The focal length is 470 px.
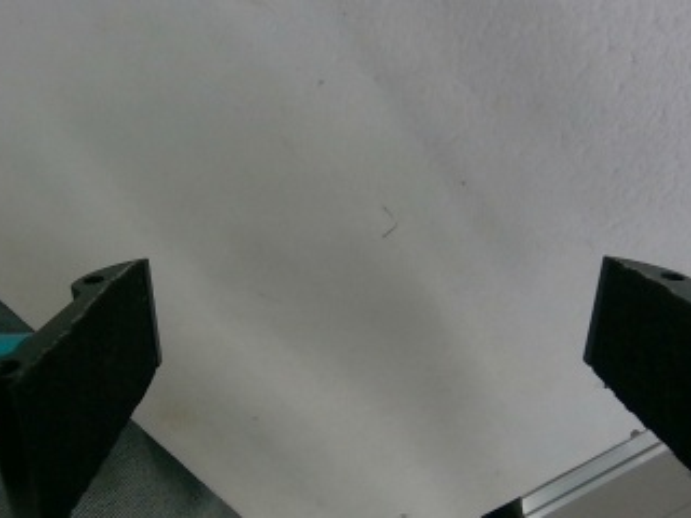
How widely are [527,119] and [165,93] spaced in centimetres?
13.0

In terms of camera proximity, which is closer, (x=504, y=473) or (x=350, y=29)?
(x=350, y=29)

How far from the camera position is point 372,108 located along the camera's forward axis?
166mm

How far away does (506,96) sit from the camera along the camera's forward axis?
164 millimetres

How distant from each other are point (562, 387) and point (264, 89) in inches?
7.03

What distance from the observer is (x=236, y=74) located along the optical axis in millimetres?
162

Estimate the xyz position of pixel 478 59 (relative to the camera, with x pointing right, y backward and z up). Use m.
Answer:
(0.044, -0.160, 0.067)

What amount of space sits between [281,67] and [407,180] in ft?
0.196

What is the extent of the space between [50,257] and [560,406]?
0.238 m

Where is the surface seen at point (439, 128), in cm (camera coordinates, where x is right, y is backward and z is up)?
(3.3, -16.8, 4.6)

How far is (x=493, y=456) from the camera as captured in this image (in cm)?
23.2

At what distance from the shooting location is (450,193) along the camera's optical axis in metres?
0.177

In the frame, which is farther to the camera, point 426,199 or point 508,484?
point 508,484

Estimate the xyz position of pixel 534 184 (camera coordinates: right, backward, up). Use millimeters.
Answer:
(69, -176, 27)

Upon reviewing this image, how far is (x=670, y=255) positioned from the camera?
7.41 inches

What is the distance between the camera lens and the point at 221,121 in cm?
16.9

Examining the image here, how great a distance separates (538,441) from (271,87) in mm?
200

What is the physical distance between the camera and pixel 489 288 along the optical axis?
192 millimetres

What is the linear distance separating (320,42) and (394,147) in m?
0.044

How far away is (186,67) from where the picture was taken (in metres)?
0.162
